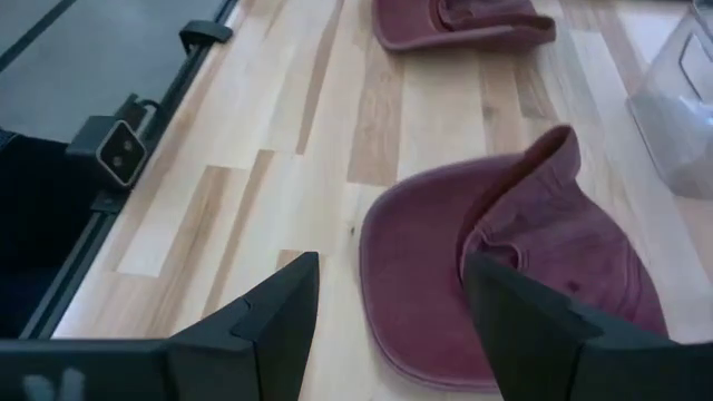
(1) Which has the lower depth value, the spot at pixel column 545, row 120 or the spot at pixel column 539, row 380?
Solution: The spot at pixel column 539, row 380.
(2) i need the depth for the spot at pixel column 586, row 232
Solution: 286 millimeters.
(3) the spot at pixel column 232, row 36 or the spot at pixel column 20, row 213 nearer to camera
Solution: The spot at pixel column 232, row 36.
